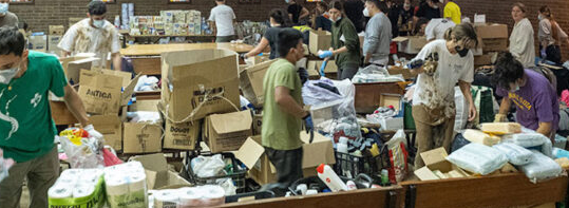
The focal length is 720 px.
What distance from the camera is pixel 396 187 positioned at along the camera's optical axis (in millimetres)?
3523

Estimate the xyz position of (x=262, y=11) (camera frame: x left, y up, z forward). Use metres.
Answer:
(0.53, 2.25, 17.37)

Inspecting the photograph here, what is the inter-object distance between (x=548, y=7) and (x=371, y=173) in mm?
7823

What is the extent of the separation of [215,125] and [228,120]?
4.8 inches

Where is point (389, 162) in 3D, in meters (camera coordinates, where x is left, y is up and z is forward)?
(-0.91, -0.51, 6.23)

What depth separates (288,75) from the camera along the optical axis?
4.71m

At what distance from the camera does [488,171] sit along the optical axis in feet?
12.1

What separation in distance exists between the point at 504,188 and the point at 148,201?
182 cm

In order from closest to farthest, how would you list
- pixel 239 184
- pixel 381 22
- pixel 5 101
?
pixel 5 101 < pixel 239 184 < pixel 381 22

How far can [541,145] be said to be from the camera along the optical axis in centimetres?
409

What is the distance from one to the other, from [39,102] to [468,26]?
10.8ft

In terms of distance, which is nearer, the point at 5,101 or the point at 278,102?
the point at 5,101

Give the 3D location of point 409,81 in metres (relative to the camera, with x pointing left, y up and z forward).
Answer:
(-1.55, 0.28, 8.87)

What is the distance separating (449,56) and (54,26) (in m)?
11.5

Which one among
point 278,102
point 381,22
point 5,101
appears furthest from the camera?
point 381,22

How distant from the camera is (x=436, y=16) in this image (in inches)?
570

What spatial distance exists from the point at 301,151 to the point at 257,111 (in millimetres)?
1562

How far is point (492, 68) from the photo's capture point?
372 inches

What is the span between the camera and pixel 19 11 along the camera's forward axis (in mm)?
15382

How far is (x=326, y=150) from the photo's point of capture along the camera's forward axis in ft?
18.6

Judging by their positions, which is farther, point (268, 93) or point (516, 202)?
point (268, 93)

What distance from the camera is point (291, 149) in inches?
194

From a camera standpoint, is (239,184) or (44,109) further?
(239,184)
